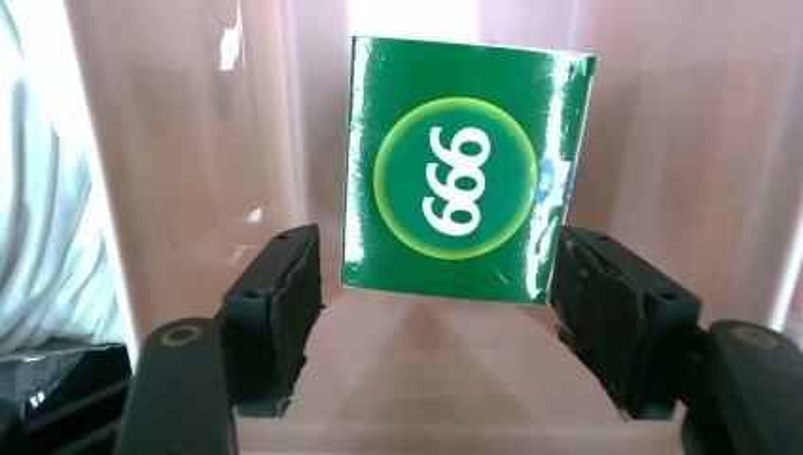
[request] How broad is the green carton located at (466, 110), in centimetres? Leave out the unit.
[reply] 7.2
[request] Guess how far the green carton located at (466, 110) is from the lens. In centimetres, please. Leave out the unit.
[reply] 13.3
